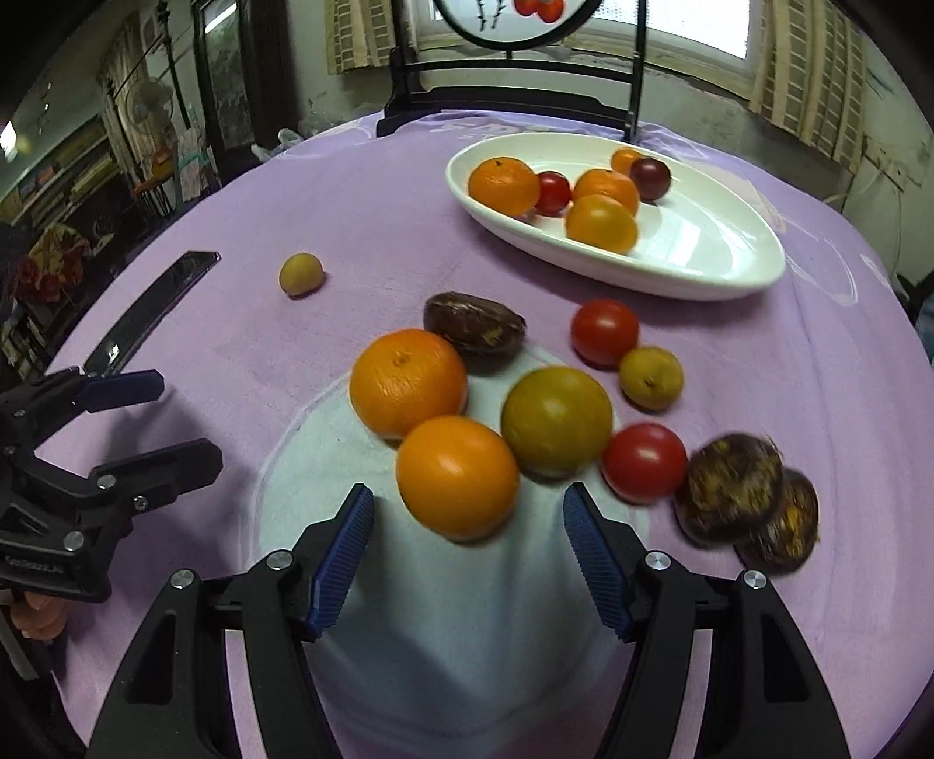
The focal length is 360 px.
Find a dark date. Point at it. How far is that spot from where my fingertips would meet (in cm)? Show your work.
Where the fingertips would meet: pixel (472, 496), depth ~ 12.9 cm
Dark date: pixel (473, 327), depth ~ 13.4 cm
Ahead = object depth - fingertip depth = 13.4 - 12.9 = 0.5 cm
Right of the fingertips ~ 0.1 cm
Down from the fingertips ~ -6.3 cm
Total distance = sqrt(ahead**2 + right**2 + down**2) = sqrt(0.5**2 + 0.1**2 + (-6.3)**2) = 6.3 cm
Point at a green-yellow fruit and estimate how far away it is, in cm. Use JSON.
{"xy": [555, 418], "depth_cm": 10.6}
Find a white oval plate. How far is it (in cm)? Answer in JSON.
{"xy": [701, 257], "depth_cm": 19.7}
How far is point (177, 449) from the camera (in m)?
0.09
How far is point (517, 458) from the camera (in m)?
0.12
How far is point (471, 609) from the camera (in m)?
0.10
